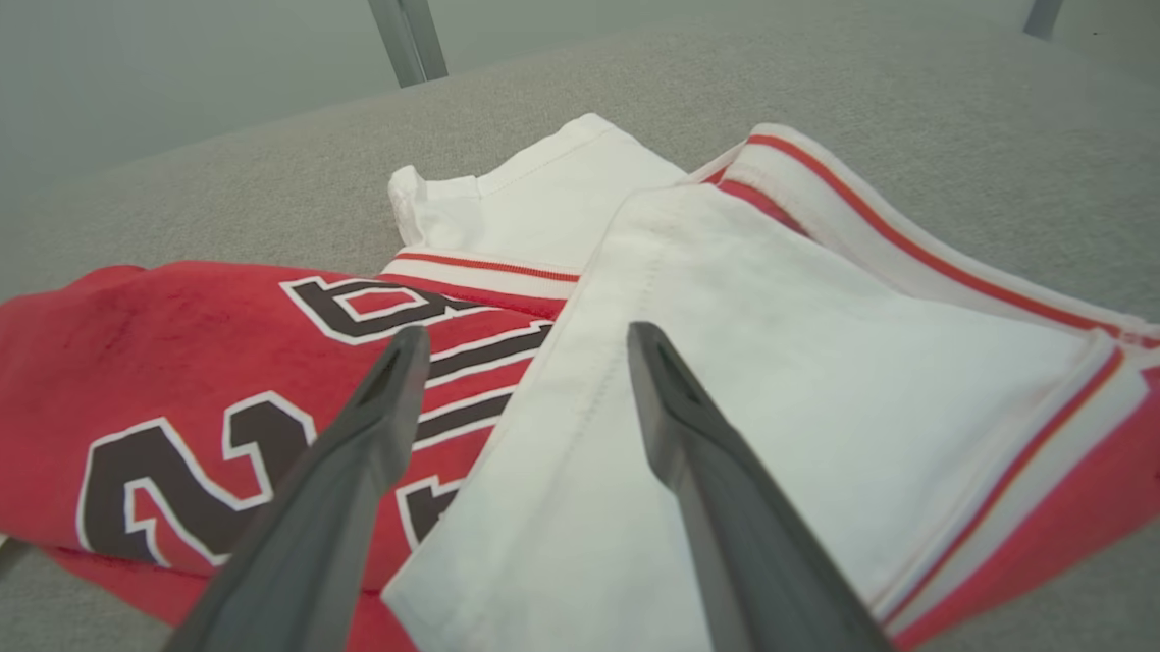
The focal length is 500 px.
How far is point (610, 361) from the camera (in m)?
0.131
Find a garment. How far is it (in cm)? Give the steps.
Pixel: (95, 429)
Opposite edges: (148, 611), (227, 265)
Size in the image = √((227 − 148)² + (611 − 265)²) = 355 px
Actual size ≈ 10.4 cm
Distance = focal length × actual size / size in the image = 500 × 10.4 / 355 = 14.6 cm
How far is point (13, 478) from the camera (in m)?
0.157
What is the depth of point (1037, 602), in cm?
10.9
